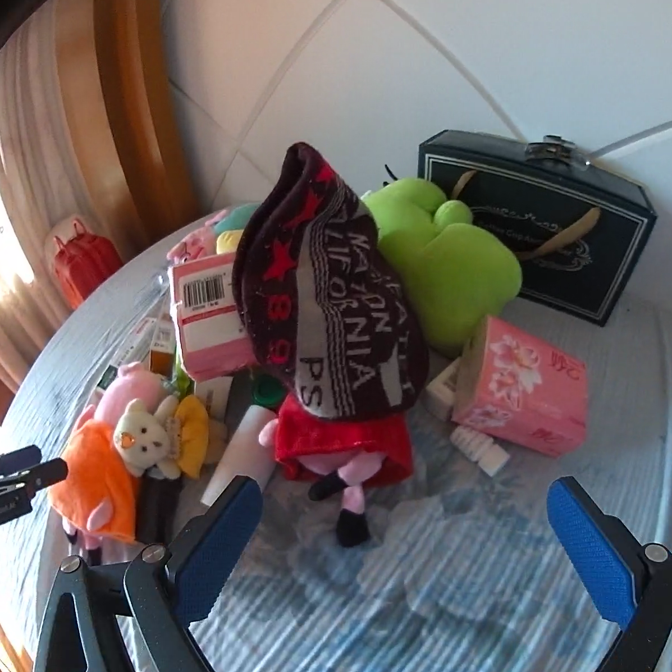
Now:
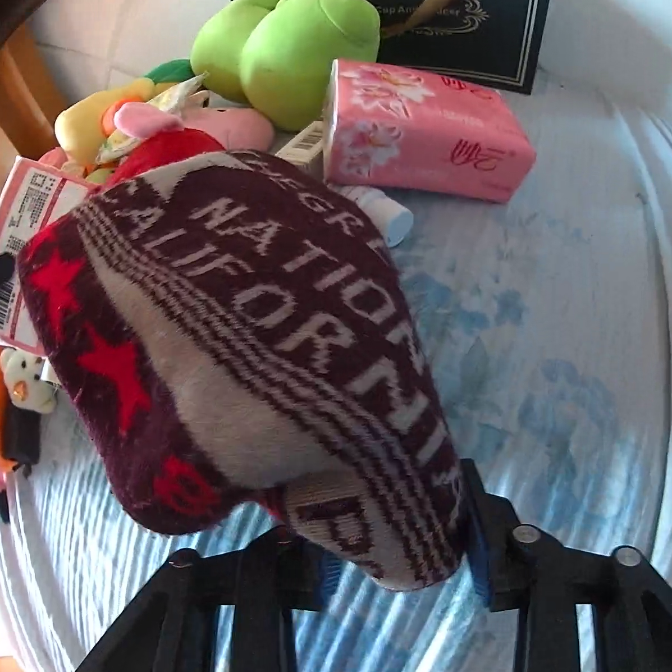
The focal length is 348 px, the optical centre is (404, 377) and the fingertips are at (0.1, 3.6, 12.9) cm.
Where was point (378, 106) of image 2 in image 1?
[503, 395]
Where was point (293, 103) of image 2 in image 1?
[447, 338]
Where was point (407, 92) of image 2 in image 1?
[525, 378]
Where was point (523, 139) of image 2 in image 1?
[581, 426]
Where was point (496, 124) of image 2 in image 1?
[568, 413]
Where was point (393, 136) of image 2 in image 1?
[505, 417]
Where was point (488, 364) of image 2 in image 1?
[539, 568]
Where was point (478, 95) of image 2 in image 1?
[570, 375]
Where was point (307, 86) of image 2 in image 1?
[458, 328]
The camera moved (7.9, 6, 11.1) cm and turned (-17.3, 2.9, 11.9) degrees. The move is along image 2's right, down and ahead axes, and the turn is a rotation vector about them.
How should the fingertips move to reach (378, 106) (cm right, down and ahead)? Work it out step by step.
Same point in image 1: (503, 395)
Lens distortion: too large to triangulate
Depth ~ 13.5 cm
Right of the camera ~ -1.3 cm
Down from the camera ~ -13.7 cm
From the fingertips = (right, down, depth) - fingertips = (-1.3, -13.7, 13.5) - (0.1, 3.6, 12.9) = (-1.4, -17.3, 0.6) cm
If I closed now, would that point be between the fingertips? no
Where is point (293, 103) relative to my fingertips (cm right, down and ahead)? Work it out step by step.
Same point in image 1: (447, 338)
Lens distortion: too large to triangulate
Depth ~ 18.4 cm
Right of the camera ~ -8.1 cm
Down from the camera ~ -20.0 cm
From the fingertips = (right, down, depth) - fingertips = (-8.1, -20.0, 18.4) - (0.1, 3.6, 12.9) = (-8.2, -23.6, 5.5) cm
If I closed now, would that point be between the fingertips? no
